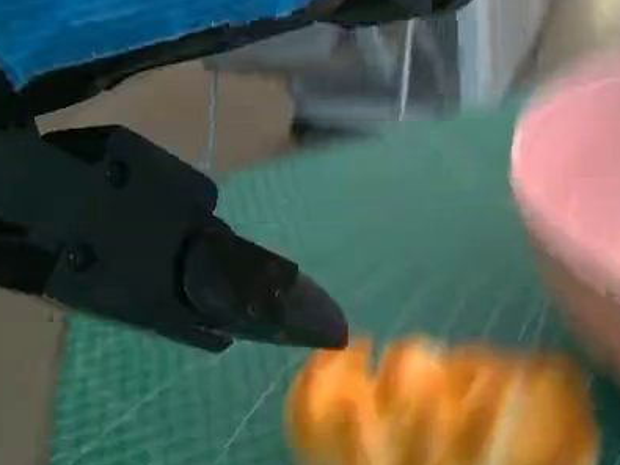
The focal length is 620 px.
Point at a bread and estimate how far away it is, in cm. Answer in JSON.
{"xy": [457, 439], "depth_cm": 21.0}
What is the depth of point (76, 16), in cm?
5.6
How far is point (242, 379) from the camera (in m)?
0.293
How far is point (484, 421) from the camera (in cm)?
21.0
